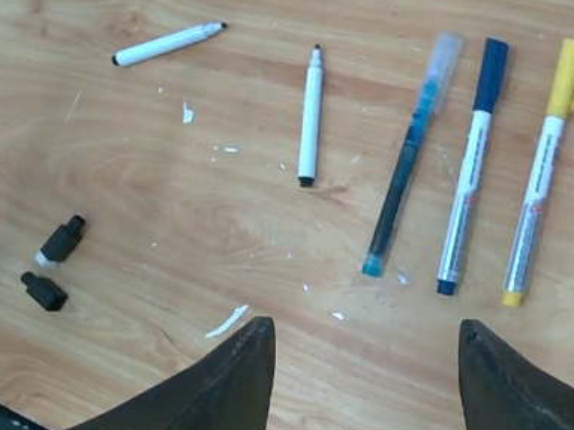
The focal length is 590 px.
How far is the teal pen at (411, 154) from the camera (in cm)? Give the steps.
Actual span ≈ 14.2 cm
Edges: (371, 276), (452, 33)
Span in pixels = √((452 - 371)² + (276 - 33)²) = 256 px
Distance = focal length × actual span / span in pixels = 590 × 14.2 / 256 = 32.7 cm
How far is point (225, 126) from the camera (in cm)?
36.6
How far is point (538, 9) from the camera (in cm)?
31.7
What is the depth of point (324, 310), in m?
0.334
